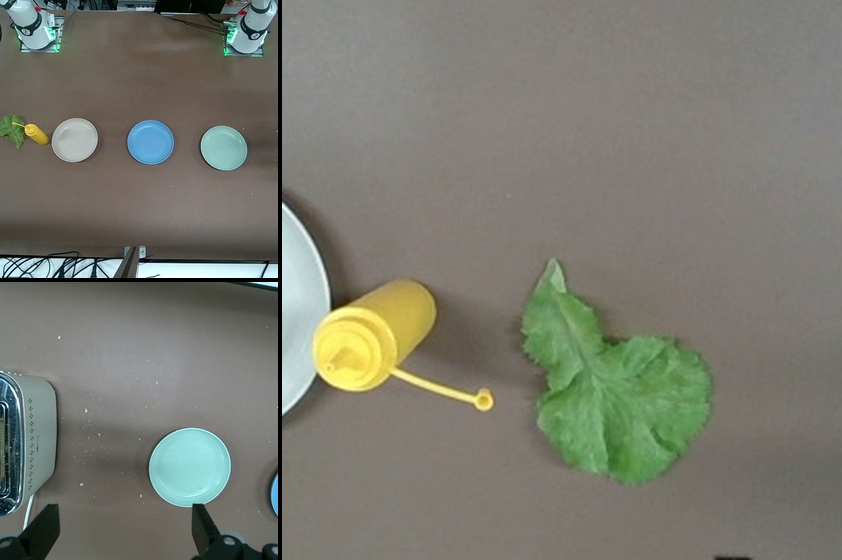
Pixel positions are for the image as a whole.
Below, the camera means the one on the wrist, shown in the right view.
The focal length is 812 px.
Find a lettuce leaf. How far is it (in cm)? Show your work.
Location: (613, 393)
Opposite edges: (520, 335), (688, 444)
Apparent size = √((688 − 520)² + (444 − 335)²) = 200 px
Physical size ≈ 14.5 cm
Depth = focal length × physical size / apparent size = 812 × 14.5 / 200 = 58.9 cm
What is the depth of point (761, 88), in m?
0.552
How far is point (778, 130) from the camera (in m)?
0.555
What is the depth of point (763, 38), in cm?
54.7
